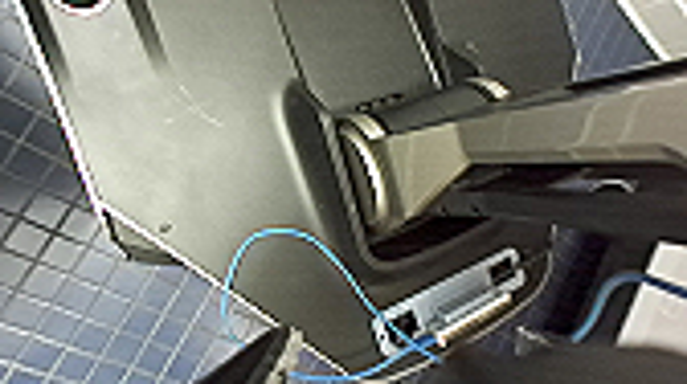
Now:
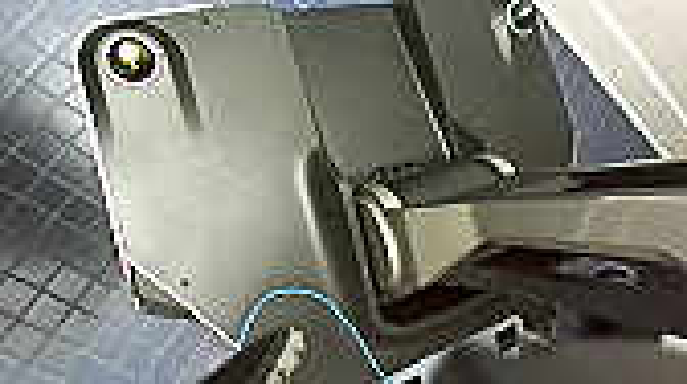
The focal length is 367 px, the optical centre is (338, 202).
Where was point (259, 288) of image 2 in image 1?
[242, 229]
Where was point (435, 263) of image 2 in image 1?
[421, 191]
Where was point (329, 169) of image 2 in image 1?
[308, 100]
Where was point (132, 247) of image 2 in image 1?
[104, 191]
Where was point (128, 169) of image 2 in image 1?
[90, 109]
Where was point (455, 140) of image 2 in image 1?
[448, 70]
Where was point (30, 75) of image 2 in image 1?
out of view
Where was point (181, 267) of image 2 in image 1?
[160, 211]
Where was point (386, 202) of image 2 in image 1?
[369, 132]
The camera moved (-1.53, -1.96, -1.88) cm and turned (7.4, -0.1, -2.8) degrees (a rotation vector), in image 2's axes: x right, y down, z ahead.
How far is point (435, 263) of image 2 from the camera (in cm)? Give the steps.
In image 1: (421, 191)
Lens distortion: small
Without the rotation = (421, 191) rotated by (-7.4, 0.1, 2.8) degrees = (421, 243)
Parallax in y = 243 - 263 = -20 px
Pixels from centre = 243 - 202 = 41 px
Depth = (focal length * move down - pixels from centre * move ahead) / parallax = (367 * (-1.96) - 41 * (-1.88)) / (-20) = (-719.32 - (-77.08)) / (-20) = -642.24 / (-20) = 32.1 cm
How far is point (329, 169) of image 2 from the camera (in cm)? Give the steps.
In image 1: (308, 100)
Lens distortion: small
Without the rotation = (308, 100) rotated by (-7.4, 0.1, 2.8) degrees = (313, 148)
Parallax in y = 148 - 169 = -21 px
Pixels from centre = 148 - 202 = -54 px
Depth = (focal length * move down - pixels from centre * move ahead) / parallax = (367 * (-1.96) - (-54) * (-1.88)) / (-21) = (-719.32 - 101.52) / (-21) = -820.84 / (-21) = 39.1 cm
